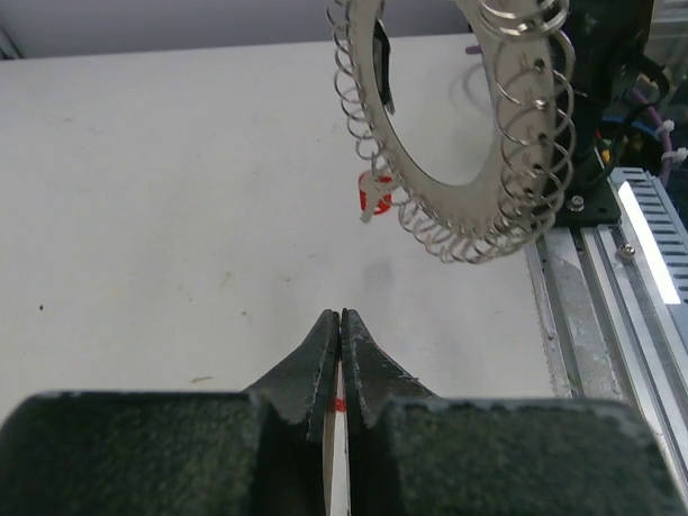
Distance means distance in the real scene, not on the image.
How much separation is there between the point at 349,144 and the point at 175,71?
0.29 metres

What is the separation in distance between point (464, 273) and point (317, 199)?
149mm

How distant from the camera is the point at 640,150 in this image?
41.8 cm

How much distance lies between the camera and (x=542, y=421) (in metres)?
0.03

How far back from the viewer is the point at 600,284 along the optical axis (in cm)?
32.5

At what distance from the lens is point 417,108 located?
1.577ft

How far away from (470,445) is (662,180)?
458mm

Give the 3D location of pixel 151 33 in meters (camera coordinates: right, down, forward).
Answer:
(-0.289, -0.337, 0.659)

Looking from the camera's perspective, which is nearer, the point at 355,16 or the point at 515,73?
the point at 515,73

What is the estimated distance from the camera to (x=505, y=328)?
30.5cm

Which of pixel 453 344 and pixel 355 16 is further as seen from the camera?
pixel 453 344

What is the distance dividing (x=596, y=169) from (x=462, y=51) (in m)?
0.26

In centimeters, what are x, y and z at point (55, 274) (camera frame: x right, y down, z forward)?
(-24.7, 1.4, 37.3)

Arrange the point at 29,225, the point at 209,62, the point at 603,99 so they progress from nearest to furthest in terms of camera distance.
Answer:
the point at 603,99
the point at 29,225
the point at 209,62

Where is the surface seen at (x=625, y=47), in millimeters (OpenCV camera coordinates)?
(192, -144, 301)

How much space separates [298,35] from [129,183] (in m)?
0.35

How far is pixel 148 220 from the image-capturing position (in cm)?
40.6

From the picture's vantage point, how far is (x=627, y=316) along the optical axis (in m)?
0.31

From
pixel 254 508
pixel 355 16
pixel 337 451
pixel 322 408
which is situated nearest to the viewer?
pixel 254 508

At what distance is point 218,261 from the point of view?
0.37 meters

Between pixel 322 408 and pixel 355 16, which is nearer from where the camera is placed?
pixel 322 408

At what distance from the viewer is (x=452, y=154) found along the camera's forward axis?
0.43 metres

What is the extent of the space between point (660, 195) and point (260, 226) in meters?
0.35
